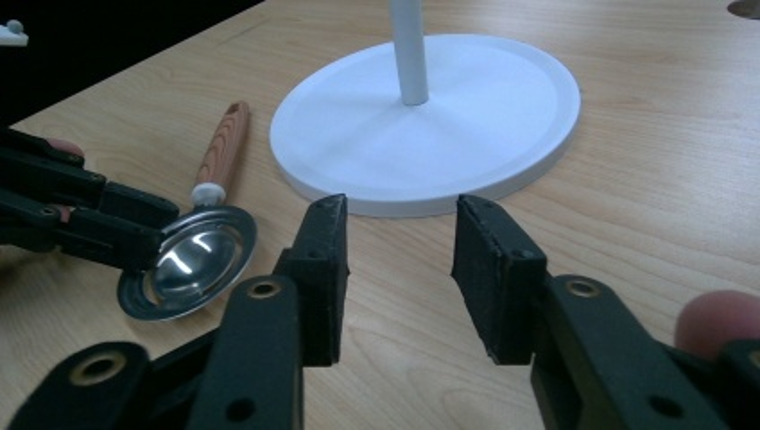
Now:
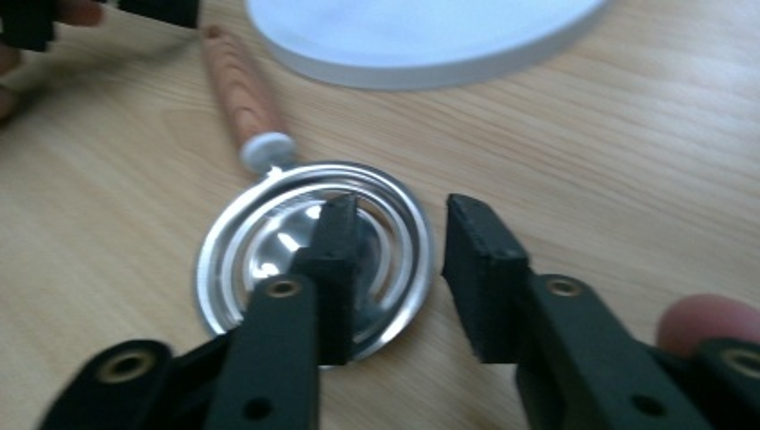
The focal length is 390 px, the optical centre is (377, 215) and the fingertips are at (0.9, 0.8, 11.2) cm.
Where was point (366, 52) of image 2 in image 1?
[361, 185]
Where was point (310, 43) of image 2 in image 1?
[317, 174]
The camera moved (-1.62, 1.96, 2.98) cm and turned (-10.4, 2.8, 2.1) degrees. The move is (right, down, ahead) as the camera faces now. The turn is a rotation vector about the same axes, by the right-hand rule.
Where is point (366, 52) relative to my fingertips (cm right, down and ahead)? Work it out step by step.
Same point in image 1: (361, 185)
Lens distortion: small
Corrected for the turn = (361, 185) rotated by (10.4, -2.8, -2.1) degrees = (339, 113)
Disparity in y = 113 − 52 = 61 px
Pixels from centre = 113 − 215 = -102 px
Depth = (focal length × move down − pixels from centre × move ahead) / disparity = (390 × 1.96 − (-102) × 2.98) / 61 = (764.4 − (-303.96)) / 61 = 1068.36 / 61 = 17.5 cm
Right of the camera = (x − centre x) × depth / focal length = (366 − 377) × 17.5 / 390 = -0.5 cm
Down from the camera = (y − centre y) × depth / focal length = (52 − 215) × 17.5 / 390 = -7.3 cm
From the fingertips = (right, down, depth) − fingertips = (-0.5, -7.3, 17.5) − (0.9, 0.8, 11.2) = (-1.4, -8.1, 6.3) cm
If I closed now, would that point be between the fingertips? no
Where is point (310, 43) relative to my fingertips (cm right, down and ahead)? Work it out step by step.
Same point in image 1: (317, 174)
Lens distortion: small
Corrected for the turn = (317, 174) rotated by (10.4, -2.8, -2.1) degrees = (292, 102)
Disparity in y = 102 − 43 = 59 px
Pixels from centre = 102 − 215 = -113 px
Depth = (focal length × move down − pixels from centre × move ahead) / disparity = (390 × 1.96 − (-113) × 2.98) / 59 = (764.4 − (-336.74)) / 59 = 1101.14 / 59 = 18.7 cm
Right of the camera = (x − centre x) × depth / focal length = (310 − 377) × 18.7 / 390 = -3.2 cm
Down from the camera = (y − centre y) × depth / focal length = (43 − 215) × 18.7 / 390 = -8.2 cm
From the fingertips = (right, down, depth) − fingertips = (-3.2, -8.2, 18.7) − (0.9, 0.8, 11.2) = (-4.1, -9.0, 7.5) cm
If I closed now, would that point be between the fingertips? no
